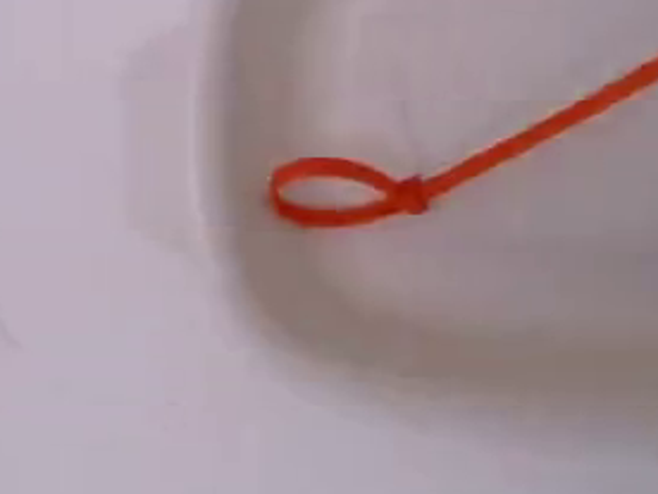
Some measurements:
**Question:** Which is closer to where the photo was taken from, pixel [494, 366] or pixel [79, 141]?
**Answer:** Pixel [494, 366]

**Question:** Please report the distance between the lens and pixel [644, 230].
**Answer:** Approximately 25.1 cm

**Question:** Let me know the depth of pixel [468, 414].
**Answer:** Approximately 27.4 cm

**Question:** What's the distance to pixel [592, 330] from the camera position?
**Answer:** Approximately 25.8 cm

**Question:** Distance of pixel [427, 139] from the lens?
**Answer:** Approximately 26.9 cm

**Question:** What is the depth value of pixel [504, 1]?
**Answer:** Approximately 25.8 cm

